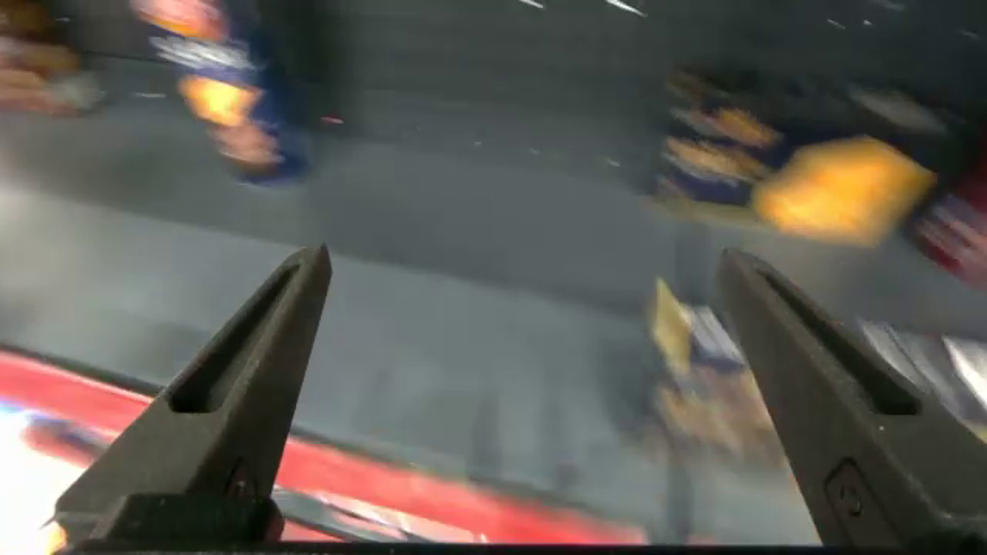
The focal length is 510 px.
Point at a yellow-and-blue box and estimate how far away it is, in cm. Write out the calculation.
Position in the image: (818, 178)
Opposite edges: (800, 233), (823, 81)
Span in pixels = √((823 − 800)² + (233 − 81)²) = 154 px
True span ≈ 11.4 cm
Distance from the camera = focal length × true span ÷ span in pixels = 510 × 11.4 ÷ 154 = 37.8 cm
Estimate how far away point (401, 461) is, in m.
0.300
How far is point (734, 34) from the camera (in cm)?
36.2
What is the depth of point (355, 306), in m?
0.369
